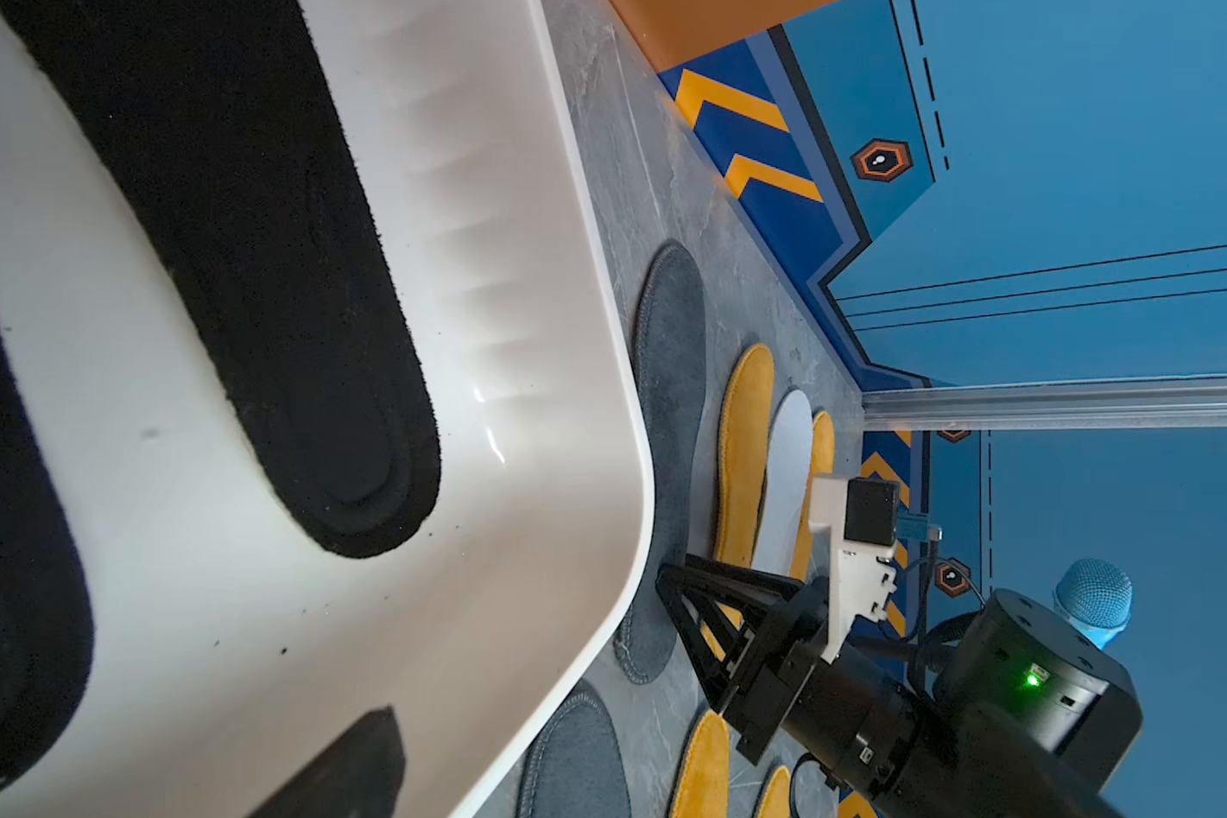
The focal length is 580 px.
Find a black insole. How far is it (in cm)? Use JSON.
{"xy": [148, 4], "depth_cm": 15.2}
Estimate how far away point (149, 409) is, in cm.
15.7
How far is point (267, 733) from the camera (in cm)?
17.6
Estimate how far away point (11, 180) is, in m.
0.137
